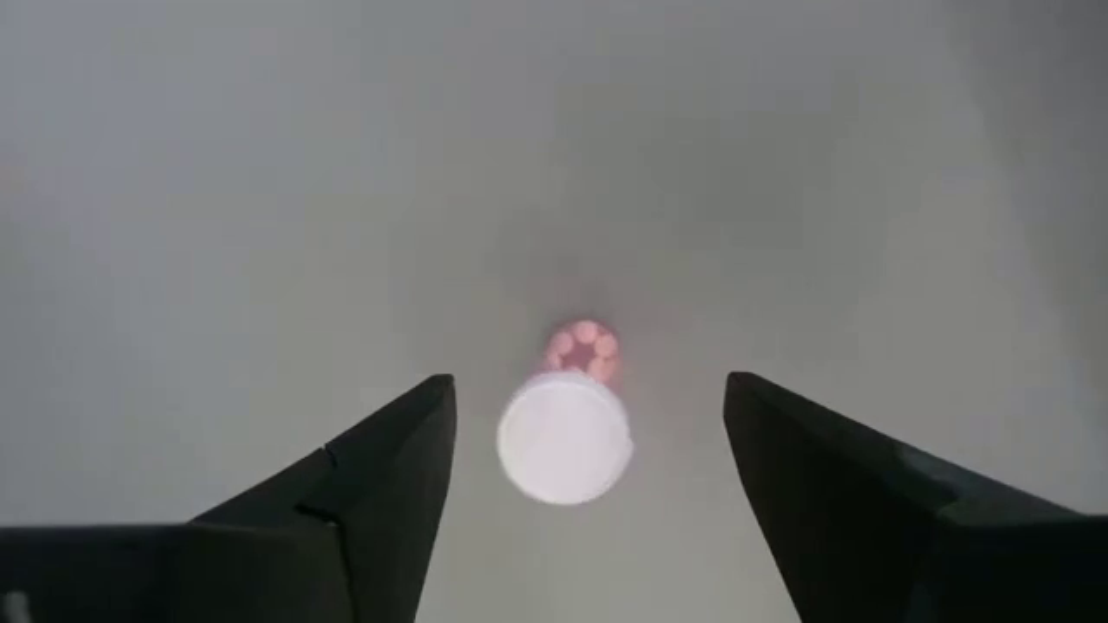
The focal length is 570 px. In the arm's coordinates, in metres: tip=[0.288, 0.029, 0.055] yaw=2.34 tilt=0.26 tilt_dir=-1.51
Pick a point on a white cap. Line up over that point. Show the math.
White cap: at (563, 435)
Where the gripper would land: (608, 407)
Error right in the picture: about -0.009 m
Error up in the picture: about -0.005 m
Picture right, in the arm's axes = (cos(yaw), sin(yaw)) = (cos(2.34), sin(2.34)) = (-0.696, 0.718)
Picture up, in the arm's axes = (-sin(yaw), cos(yaw)) = (-0.718, -0.696)
Move = error right * picture right + error up * picture up = -0.009 * (-0.696, 0.718) + (-0.005) * (-0.718, -0.696) = (0.010, -0.003) m
Target = tip + move = (0.288, 0.029) + (0.010, -0.003) = (0.298, 0.026) m
Distance to move = sqrt(0.010^2 + (-0.003)^2) = 0.010 m
Lined up to begin with (within 0.02 m)? 0.010 < 0.02, so yes
